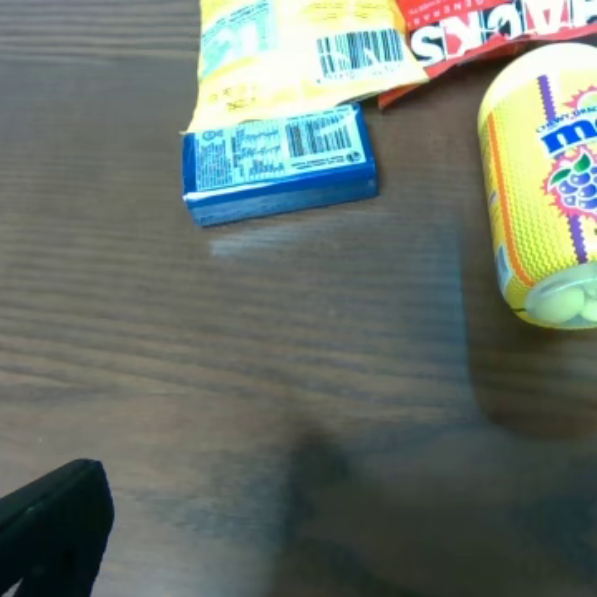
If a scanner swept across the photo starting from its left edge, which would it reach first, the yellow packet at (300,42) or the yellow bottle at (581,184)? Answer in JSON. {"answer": "the yellow packet"}
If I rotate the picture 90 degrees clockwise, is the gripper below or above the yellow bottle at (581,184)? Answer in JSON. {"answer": "above"}
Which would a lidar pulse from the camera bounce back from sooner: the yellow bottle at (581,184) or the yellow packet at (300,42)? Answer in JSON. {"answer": "the yellow bottle"}
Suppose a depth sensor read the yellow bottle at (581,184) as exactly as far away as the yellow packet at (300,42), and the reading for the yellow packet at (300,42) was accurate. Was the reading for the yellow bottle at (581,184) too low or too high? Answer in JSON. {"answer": "too high"}
